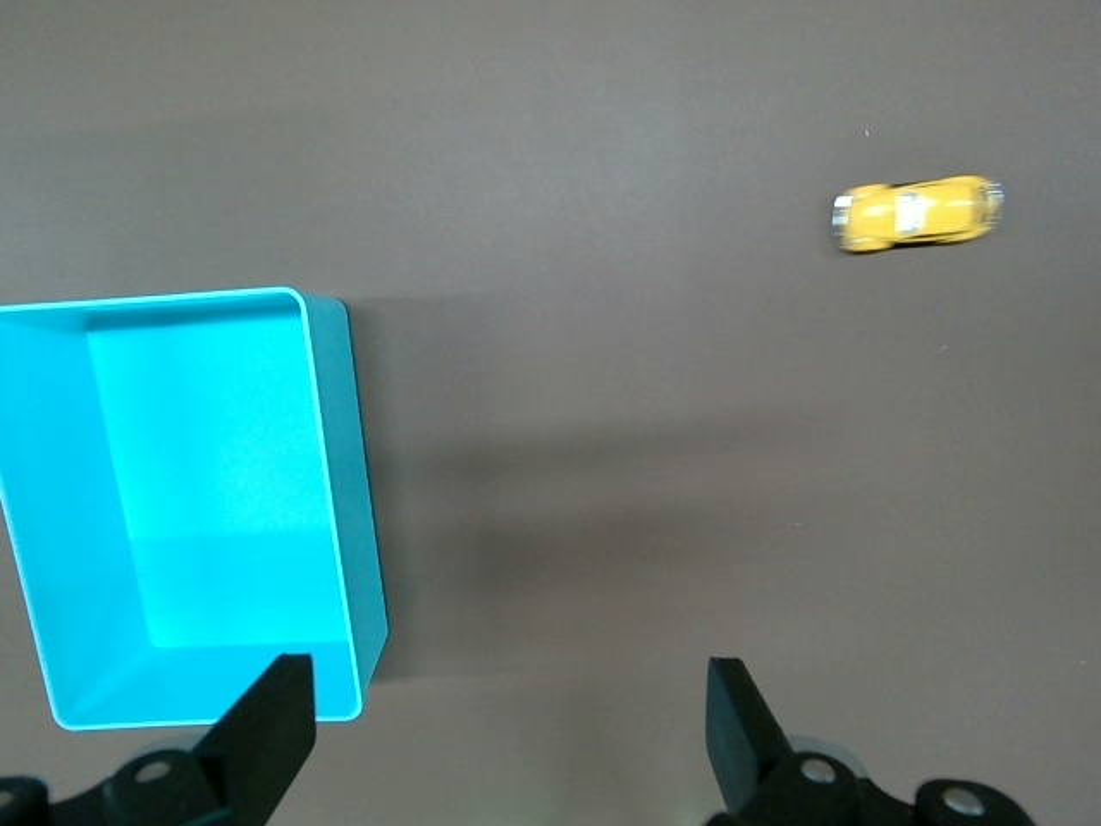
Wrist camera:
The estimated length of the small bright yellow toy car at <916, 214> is 12.8 centimetres.
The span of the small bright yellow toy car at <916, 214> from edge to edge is 4.4 centimetres.
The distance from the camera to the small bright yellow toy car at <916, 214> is 49.5 centimetres.
